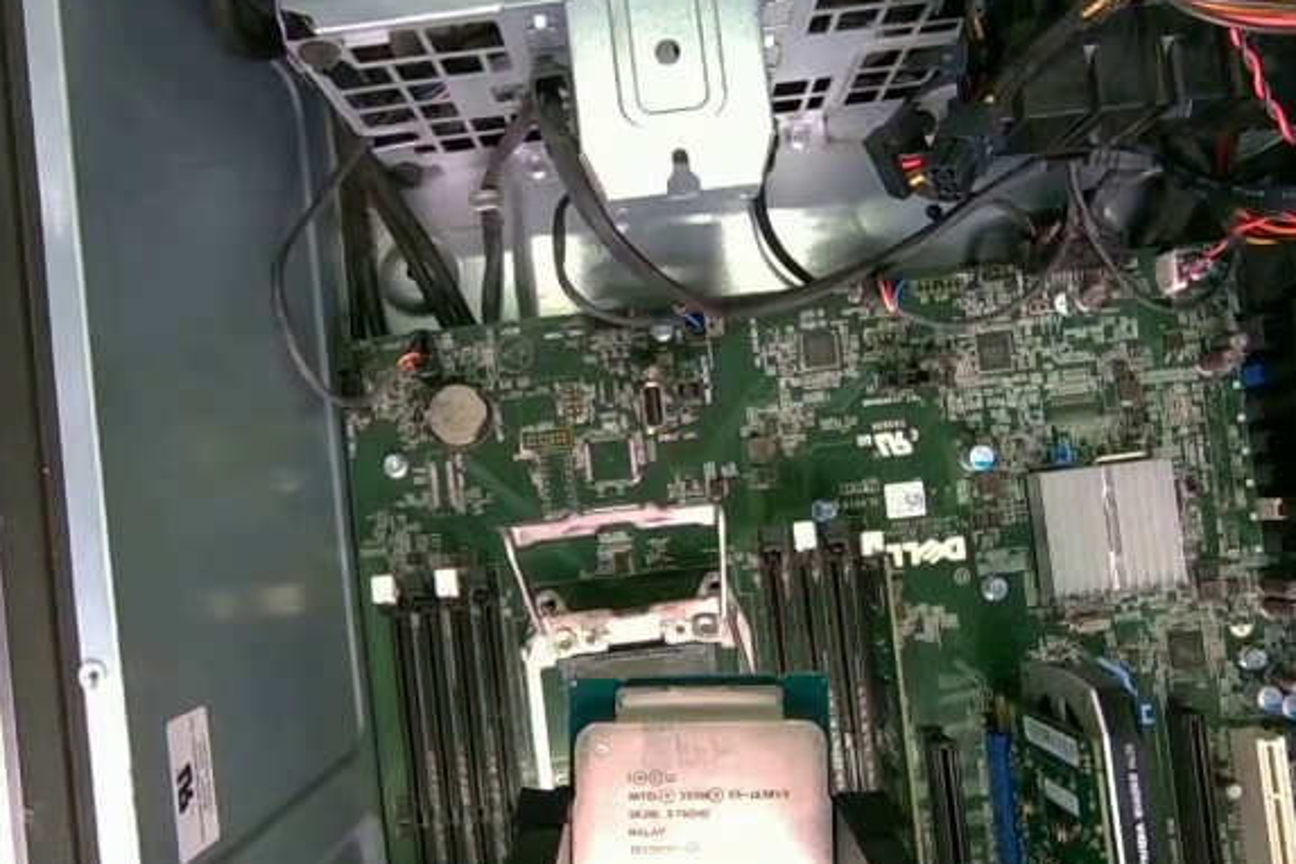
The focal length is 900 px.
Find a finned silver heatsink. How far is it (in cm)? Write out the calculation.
Position in the image: (1104, 519)
Endpoints: (1036, 539), (1180, 521)
Span in pixels = sqrt((1180 - 1036)^2 + (539 - 521)^2) = 145 px
Physical span ≈ 4.6 cm
Depth = focal length * physical span / span in pixels = 900 * 4.6 / 145 = 28.6 cm
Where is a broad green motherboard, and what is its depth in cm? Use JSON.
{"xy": [989, 528], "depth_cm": 29.8}
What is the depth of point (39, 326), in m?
0.155
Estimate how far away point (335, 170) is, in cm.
28.7
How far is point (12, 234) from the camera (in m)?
0.155
